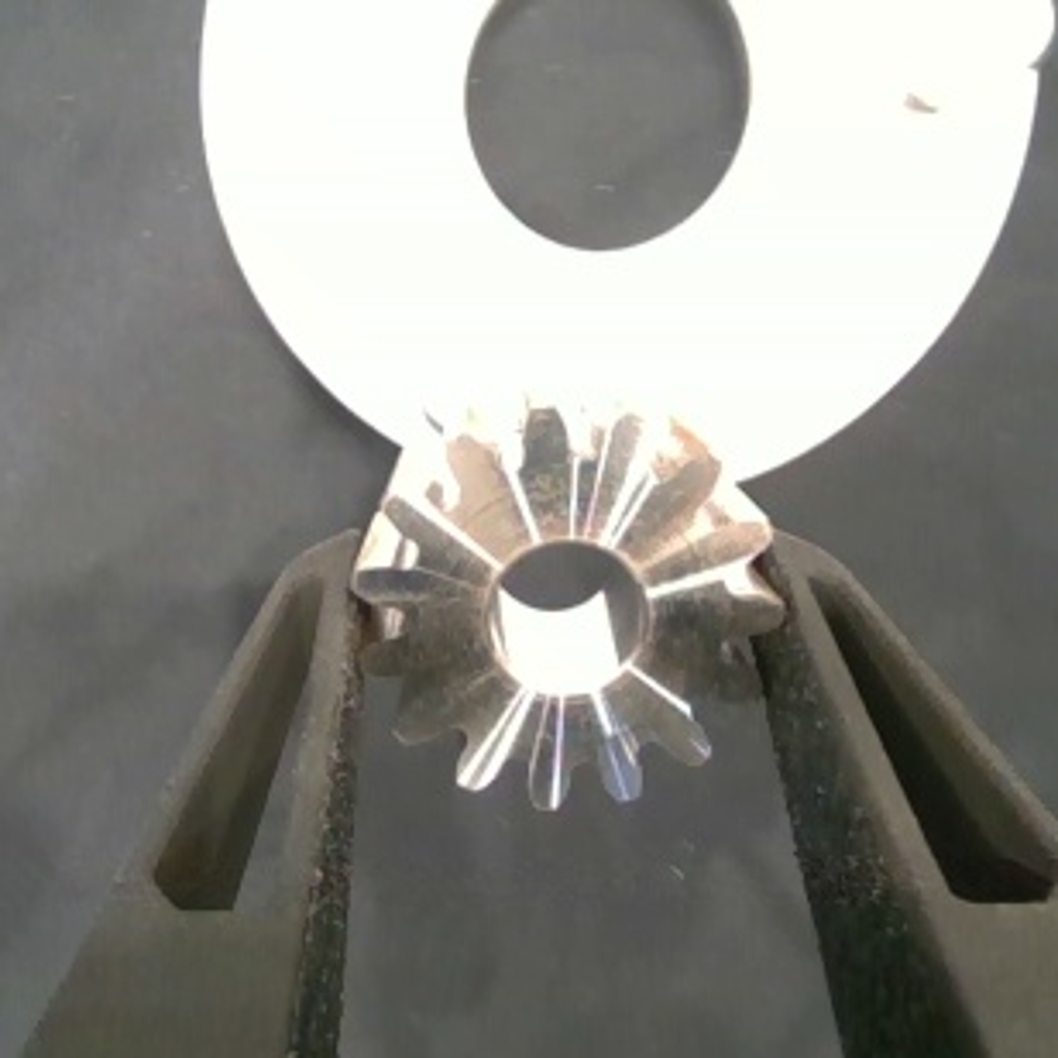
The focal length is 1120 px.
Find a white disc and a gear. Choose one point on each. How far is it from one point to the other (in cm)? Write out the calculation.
White disc: at (747, 324), depth ~ 19.5 cm
Gear: at (541, 492), depth ~ 10.5 cm
Gap in the image plane ~ 5.9 cm
Depth gap = 19.5 - 10.5 = 9.0 cm
Straight-line distance = sqrt(gap in the image plane**2 + depth gap**2) = sqrt(5.9**2 + 9.0**2) = 10.8 cm
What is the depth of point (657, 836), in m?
0.227
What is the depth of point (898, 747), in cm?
9.5
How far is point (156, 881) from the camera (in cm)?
7.8
